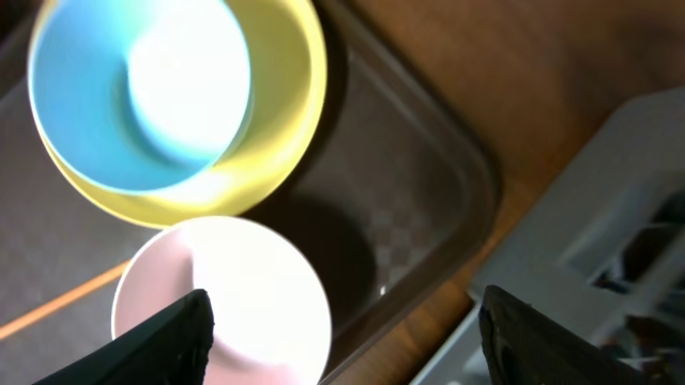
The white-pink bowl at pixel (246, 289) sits 0.151 m from the gripper's fingertips.
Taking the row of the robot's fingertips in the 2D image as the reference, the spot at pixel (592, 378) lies below it.
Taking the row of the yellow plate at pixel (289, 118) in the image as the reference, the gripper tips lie below it.
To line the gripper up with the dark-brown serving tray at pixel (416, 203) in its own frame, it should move 0.049 m right and 0.030 m down.
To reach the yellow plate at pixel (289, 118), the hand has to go left.
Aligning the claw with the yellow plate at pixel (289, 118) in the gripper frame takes 0.032 m left and 0.022 m up.
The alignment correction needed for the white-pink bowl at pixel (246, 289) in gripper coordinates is 0.062 m left and 0.083 m down.
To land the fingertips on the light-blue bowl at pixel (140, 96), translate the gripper 0.131 m left, 0.033 m up and 0.158 m forward.
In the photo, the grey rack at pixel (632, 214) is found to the right of the gripper.
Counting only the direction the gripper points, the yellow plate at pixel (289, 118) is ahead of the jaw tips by 0.144 m.
